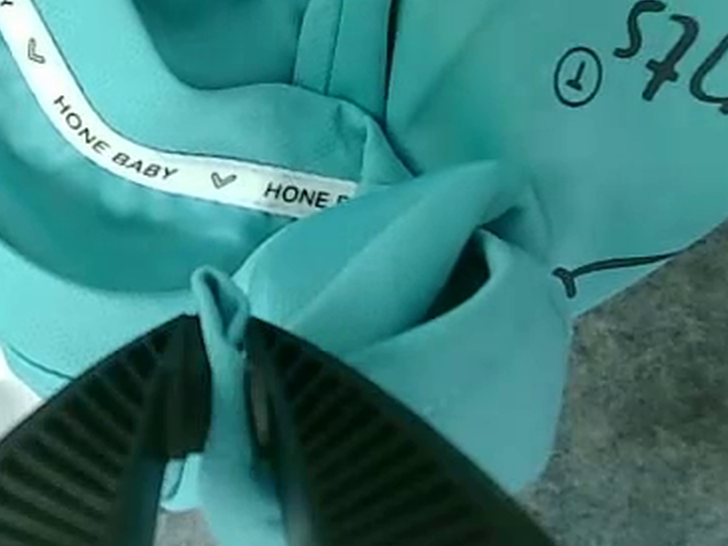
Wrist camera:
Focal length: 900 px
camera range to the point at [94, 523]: 9 cm.
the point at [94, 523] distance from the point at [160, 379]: 3 cm.
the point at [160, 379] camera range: 11 cm.
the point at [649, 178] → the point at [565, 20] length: 4 cm.
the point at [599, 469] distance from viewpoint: 25 cm.
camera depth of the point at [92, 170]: 16 cm.
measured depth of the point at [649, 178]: 18 cm.
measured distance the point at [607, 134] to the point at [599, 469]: 10 cm.
